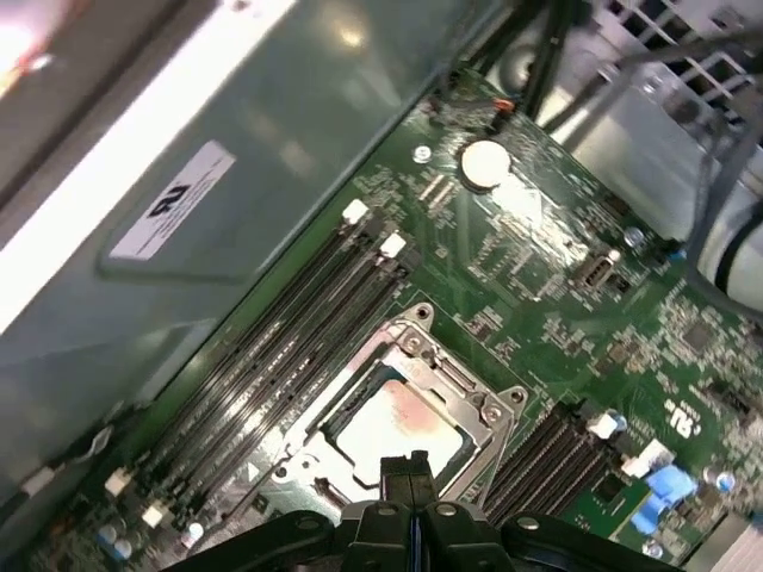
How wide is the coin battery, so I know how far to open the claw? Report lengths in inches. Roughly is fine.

1

